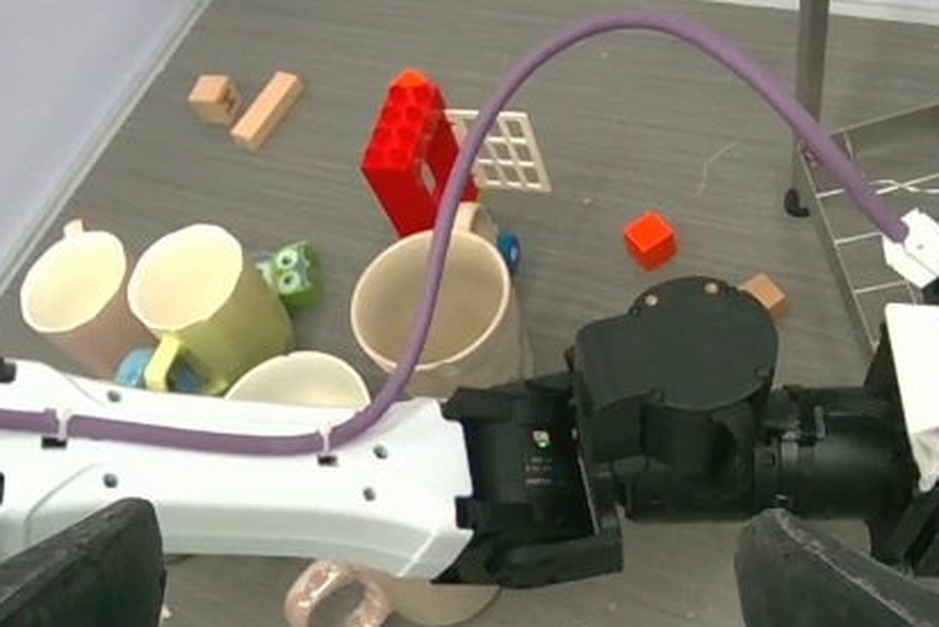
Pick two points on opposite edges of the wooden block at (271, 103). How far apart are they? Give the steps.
True size ~ 7.8 cm
Edges: (241, 145), (293, 75)
Size in pixels = sqrt((293 - 241)**2 + (145 - 75)**2) = 87 px
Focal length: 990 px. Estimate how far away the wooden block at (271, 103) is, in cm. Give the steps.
Depth = focal length * true size / size in pixels = 990 * 7.8 / 87 = 88.8 cm
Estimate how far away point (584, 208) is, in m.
0.727
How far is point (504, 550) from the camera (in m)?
0.407
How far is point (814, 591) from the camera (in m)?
0.119
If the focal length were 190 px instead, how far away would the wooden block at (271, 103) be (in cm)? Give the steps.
Depth = focal length * true size / size in pixels = 190 * 7.8 / 87 = 17.0 cm
